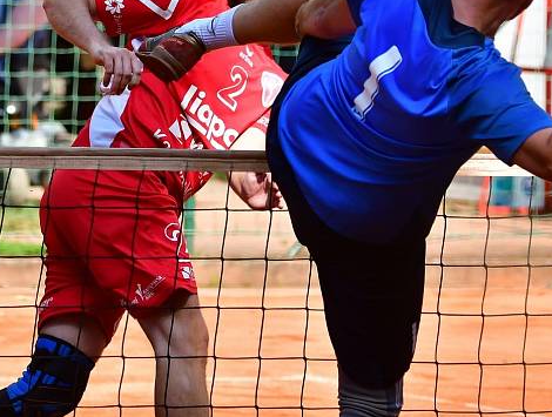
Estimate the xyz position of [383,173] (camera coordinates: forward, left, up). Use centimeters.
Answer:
(728, -27, 9)

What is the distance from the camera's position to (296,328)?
18724 millimetres

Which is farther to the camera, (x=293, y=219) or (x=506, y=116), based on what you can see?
(x=293, y=219)

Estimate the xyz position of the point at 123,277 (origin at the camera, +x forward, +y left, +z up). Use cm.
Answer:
(911, 48, -22)

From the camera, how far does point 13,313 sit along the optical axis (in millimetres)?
20139

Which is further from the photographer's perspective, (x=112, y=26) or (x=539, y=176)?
(x=112, y=26)

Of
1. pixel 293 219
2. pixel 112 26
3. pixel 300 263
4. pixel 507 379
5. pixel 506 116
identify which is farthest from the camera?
pixel 300 263

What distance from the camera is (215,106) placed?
9.54m

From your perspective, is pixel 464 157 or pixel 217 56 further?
pixel 217 56

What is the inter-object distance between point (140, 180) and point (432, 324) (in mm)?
10501

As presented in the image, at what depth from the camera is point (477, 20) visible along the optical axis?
696 cm

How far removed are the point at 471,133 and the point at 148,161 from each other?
2.27m

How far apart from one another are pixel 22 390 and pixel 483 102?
2899 mm

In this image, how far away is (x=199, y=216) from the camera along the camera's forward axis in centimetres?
2587

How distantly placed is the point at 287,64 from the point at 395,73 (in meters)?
17.3

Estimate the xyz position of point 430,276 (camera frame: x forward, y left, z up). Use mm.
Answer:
(22529, -1205, -531)

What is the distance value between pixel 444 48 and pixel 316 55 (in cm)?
118

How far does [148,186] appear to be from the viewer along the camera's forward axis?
9246mm

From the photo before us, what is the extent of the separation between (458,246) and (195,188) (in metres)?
15.2

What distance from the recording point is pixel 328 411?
1414 cm

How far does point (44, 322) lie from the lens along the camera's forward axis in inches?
370

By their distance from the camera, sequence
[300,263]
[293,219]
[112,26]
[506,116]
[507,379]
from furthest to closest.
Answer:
[300,263], [507,379], [112,26], [293,219], [506,116]

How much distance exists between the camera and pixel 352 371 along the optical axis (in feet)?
25.7
